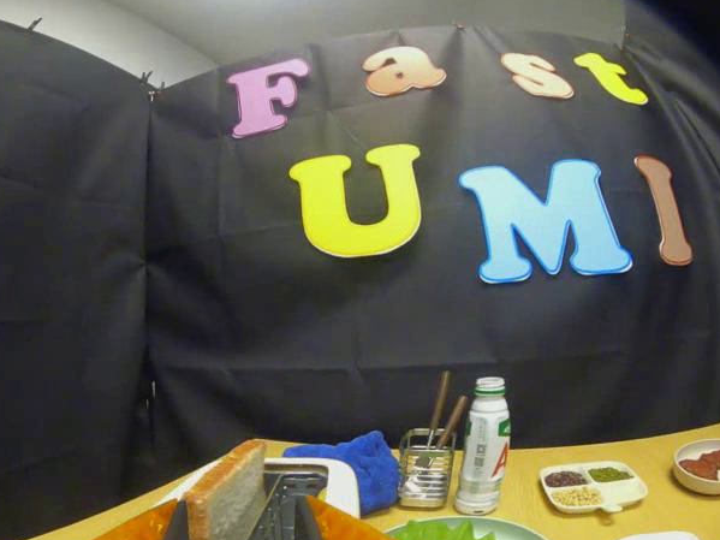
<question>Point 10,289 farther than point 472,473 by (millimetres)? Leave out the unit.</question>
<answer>160</answer>
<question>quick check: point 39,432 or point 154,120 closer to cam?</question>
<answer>point 39,432</answer>
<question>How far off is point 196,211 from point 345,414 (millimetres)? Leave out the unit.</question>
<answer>719</answer>
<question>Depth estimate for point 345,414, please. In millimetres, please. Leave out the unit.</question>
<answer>811</answer>
